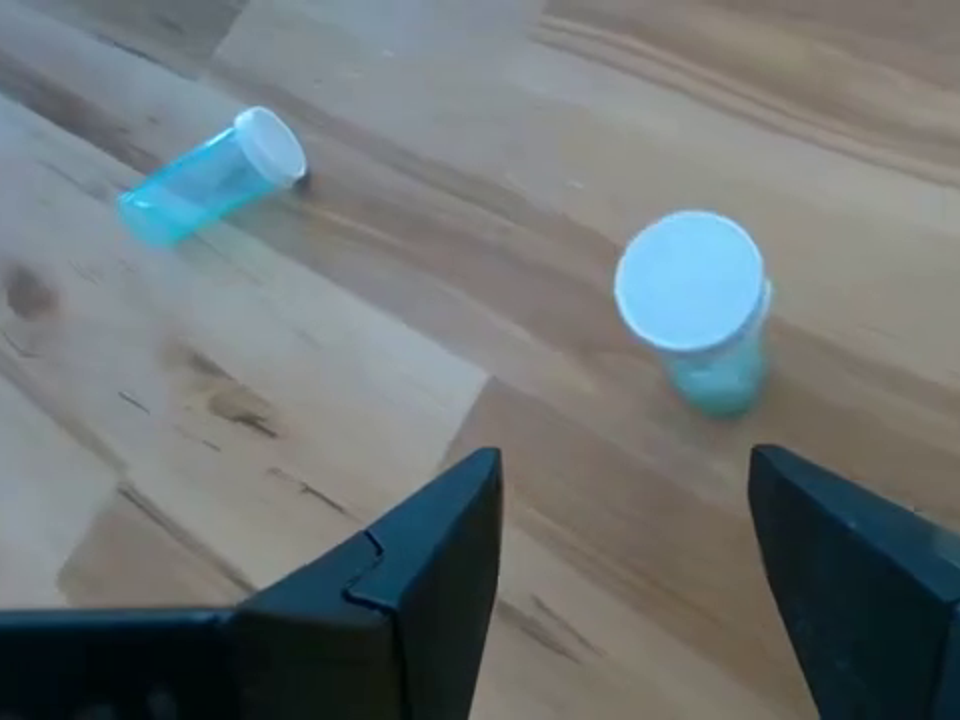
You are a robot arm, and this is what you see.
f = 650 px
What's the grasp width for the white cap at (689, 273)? It's about 0.026 m across.
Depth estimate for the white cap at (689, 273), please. Roughly 0.112 m from the viewpoint.
